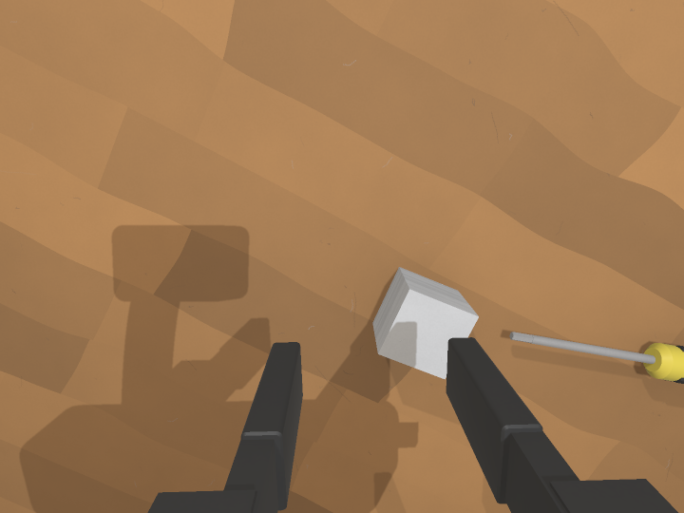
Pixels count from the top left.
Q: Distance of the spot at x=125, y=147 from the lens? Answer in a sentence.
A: The depth is 18.8 cm.
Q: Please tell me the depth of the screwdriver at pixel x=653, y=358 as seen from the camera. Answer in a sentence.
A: The camera is 20.3 cm from the screwdriver at pixel x=653, y=358.
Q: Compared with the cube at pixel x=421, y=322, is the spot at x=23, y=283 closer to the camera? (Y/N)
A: N.
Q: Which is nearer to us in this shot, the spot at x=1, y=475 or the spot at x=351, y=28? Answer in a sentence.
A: The nearer one is the spot at x=351, y=28.
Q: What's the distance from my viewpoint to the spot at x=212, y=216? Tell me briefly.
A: Roughly 19.6 cm.
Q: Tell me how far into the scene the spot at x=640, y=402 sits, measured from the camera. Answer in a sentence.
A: It's roughly 22.3 cm from the lens.
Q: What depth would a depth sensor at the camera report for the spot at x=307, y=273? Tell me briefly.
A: Somewhere near 20.4 cm.
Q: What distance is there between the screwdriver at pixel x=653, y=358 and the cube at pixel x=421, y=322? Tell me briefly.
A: Estimated: 12.6 cm.
